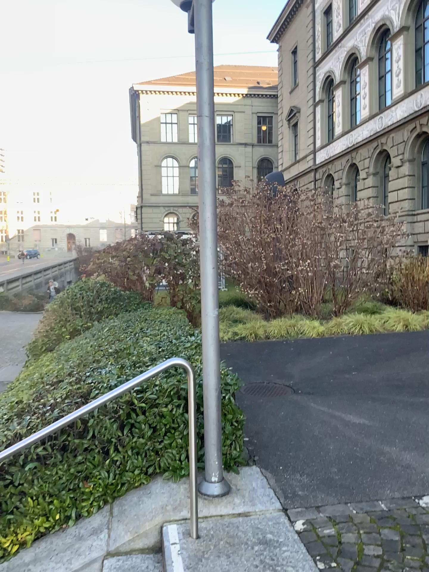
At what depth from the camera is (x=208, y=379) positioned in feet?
9.91

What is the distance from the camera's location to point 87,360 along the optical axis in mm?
4648

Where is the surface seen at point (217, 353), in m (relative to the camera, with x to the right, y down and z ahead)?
(0.02, 0.47, 3.05)

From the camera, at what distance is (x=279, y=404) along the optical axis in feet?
16.1

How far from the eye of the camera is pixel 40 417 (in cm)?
367

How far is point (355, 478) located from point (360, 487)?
0.12 metres

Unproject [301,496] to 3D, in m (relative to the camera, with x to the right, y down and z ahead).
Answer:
(0.54, 1.34, 2.96)

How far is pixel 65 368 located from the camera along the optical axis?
464 cm

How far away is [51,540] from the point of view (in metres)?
3.08

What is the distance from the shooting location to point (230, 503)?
9.51 ft

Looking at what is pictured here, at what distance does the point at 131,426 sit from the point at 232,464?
771 millimetres

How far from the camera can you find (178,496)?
2.98m

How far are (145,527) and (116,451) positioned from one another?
0.79 m

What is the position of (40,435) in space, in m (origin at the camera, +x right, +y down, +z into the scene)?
(-0.88, 0.79, 2.44)

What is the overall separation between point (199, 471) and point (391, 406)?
7.59ft

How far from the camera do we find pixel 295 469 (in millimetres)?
3348
